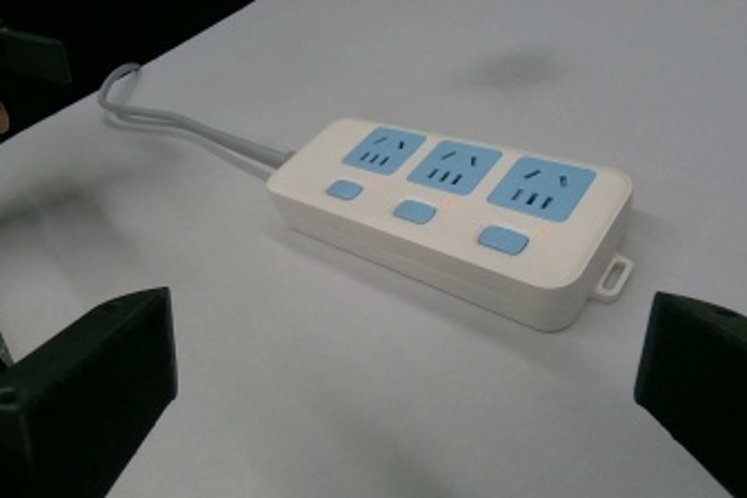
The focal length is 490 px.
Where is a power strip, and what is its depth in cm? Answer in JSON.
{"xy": [494, 221], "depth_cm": 19.6}
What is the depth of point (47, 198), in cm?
39.3
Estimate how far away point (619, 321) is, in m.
0.183
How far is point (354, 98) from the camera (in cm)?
36.2
